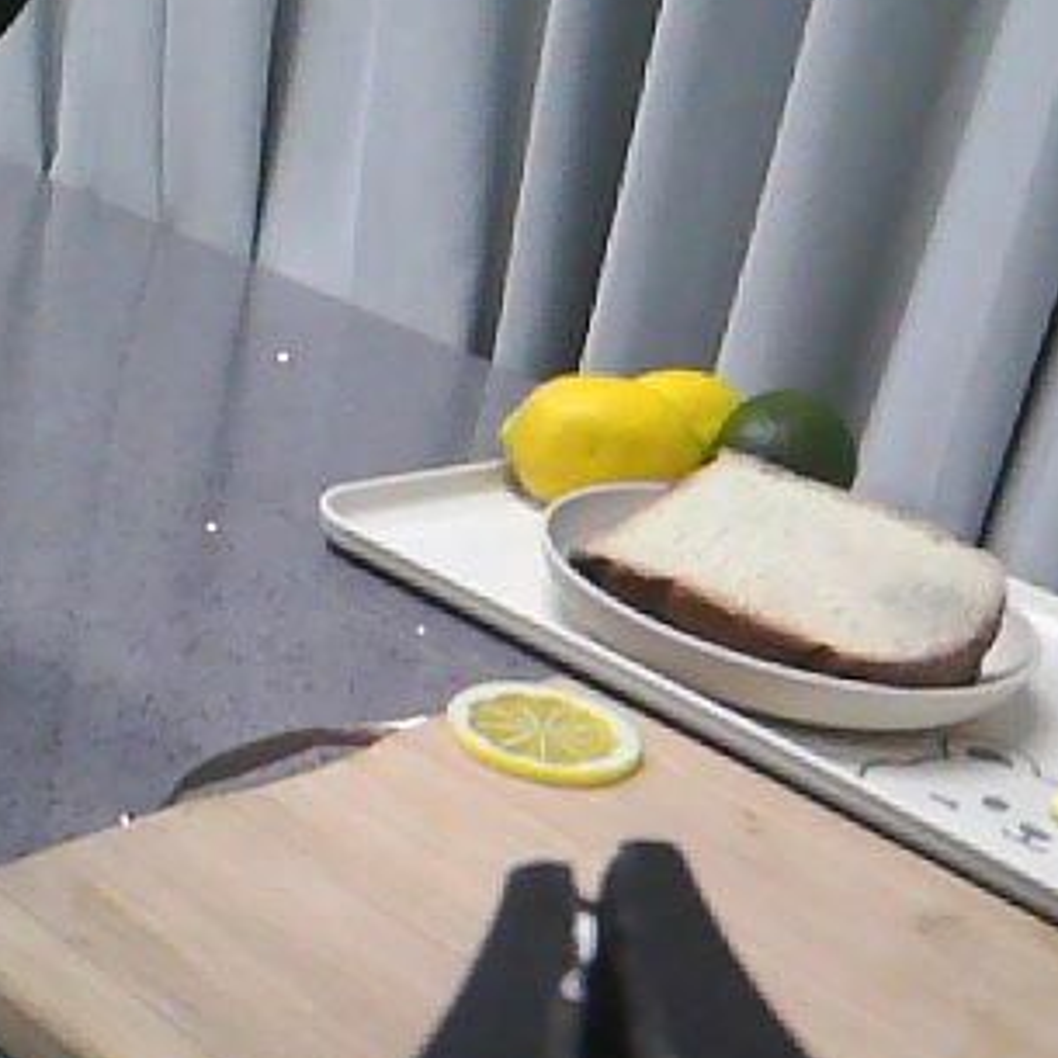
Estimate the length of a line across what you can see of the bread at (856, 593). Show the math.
Physical size ≈ 13.9 cm
Endpoints: (632, 513), (991, 642)
Apparent size = √((991 - 632)² + (642 - 513)²) = 381 px
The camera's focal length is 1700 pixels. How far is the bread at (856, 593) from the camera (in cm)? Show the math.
Depth = focal length · physical size / apparent size = 1700 · 13.9 / 381 = 62.0 cm
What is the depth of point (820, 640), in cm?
57.1
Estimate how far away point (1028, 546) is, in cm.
83.1
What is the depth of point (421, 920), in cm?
40.2
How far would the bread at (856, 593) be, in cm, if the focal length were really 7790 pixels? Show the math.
Depth = focal length · physical size / apparent size = 7790 · 13.9 / 381 = 284.2 cm
